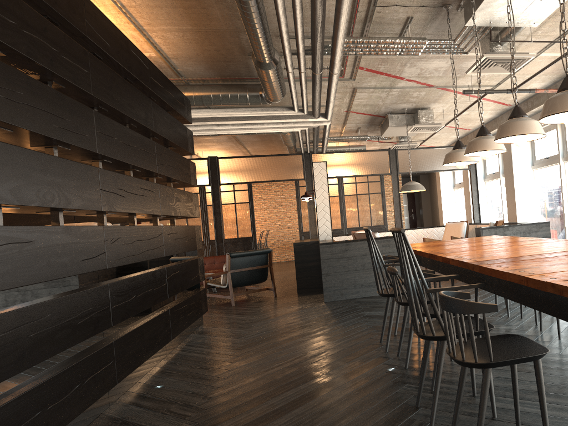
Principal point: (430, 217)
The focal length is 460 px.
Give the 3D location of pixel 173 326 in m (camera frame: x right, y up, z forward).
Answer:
(-2.41, -1.02, 4.33)

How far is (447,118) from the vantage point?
9849mm

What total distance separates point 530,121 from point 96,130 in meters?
2.89

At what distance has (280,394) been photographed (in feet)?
9.85

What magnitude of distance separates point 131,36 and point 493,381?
470 cm

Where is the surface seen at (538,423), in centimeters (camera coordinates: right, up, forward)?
(54, -103, 230)

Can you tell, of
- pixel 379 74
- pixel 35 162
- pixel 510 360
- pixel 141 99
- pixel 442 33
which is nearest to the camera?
pixel 510 360

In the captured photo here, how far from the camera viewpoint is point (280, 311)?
601cm

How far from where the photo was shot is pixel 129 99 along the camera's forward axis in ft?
12.2

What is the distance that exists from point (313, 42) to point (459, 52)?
1.81m

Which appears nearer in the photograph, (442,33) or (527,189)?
(442,33)

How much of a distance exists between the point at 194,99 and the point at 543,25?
4383 mm

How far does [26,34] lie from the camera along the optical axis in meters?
2.38

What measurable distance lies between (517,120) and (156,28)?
368cm

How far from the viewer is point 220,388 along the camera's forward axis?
3.23m

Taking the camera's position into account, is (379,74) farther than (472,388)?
Yes

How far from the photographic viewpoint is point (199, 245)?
558 cm

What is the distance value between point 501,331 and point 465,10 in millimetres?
3003

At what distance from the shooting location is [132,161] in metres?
3.66

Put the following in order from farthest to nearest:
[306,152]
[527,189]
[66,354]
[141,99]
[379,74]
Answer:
[306,152] → [527,189] → [379,74] → [141,99] → [66,354]

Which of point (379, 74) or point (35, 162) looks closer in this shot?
point (35, 162)

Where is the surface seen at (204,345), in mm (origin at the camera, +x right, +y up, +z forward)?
(-2211, -1251, 4523)

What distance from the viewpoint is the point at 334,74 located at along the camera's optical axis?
5.02 metres
